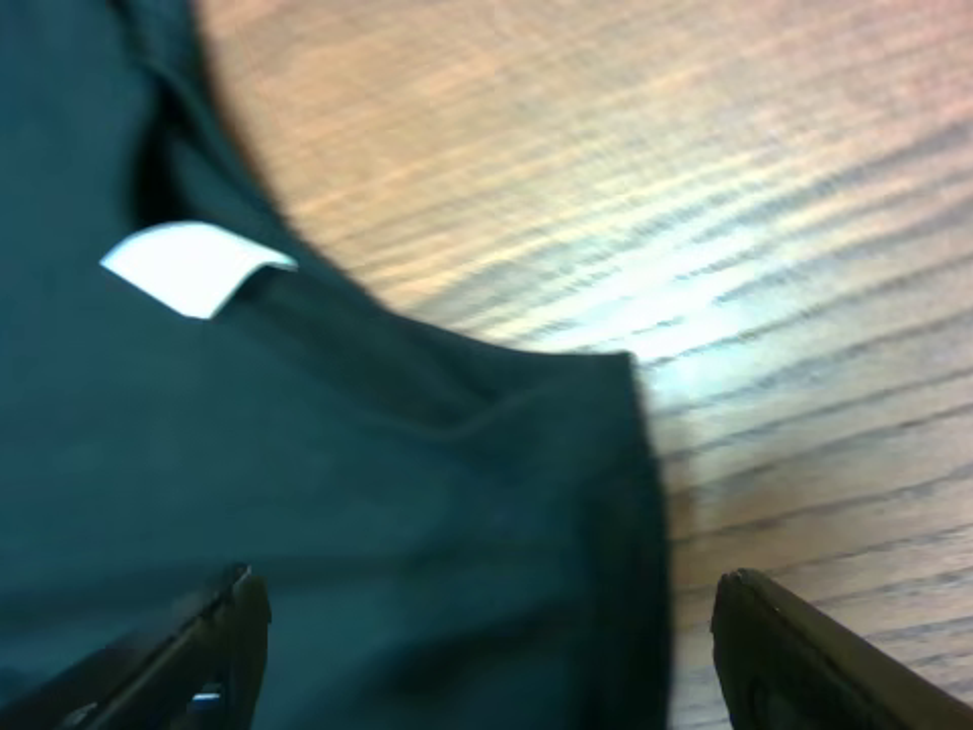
Would turning the camera right reduce the error in centring the dark fabric at pixel (104, 445)? Answer: no
Which direction, left or right, would you tug the dark fabric at pixel (104, 445) to get it nearer the middle of the image? Answer: right
